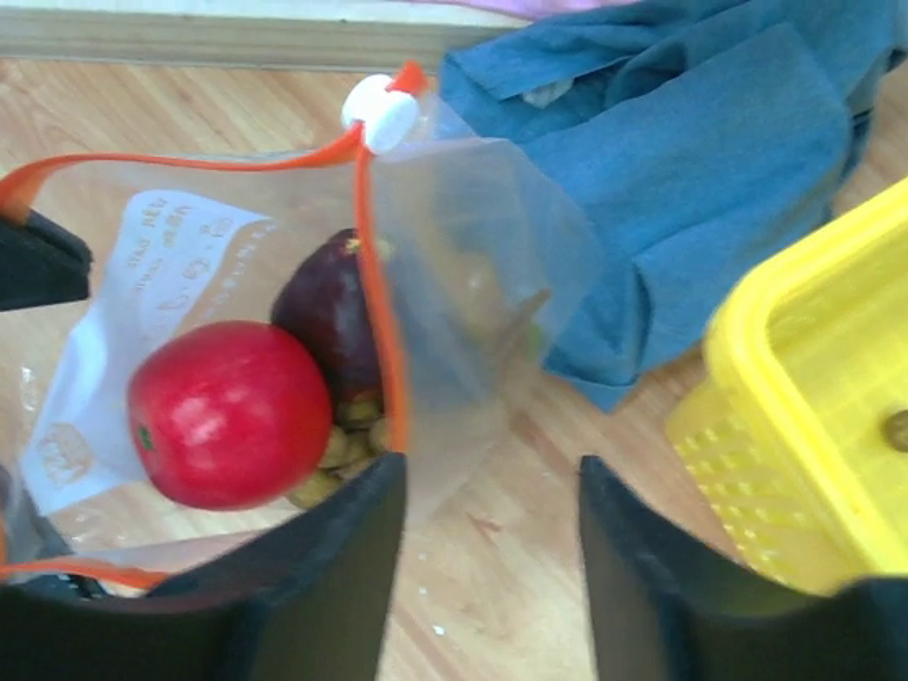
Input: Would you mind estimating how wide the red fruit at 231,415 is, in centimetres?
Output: roughly 7.6 centimetres
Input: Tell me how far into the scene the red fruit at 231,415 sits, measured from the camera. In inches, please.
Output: I'd estimate 9.3 inches.
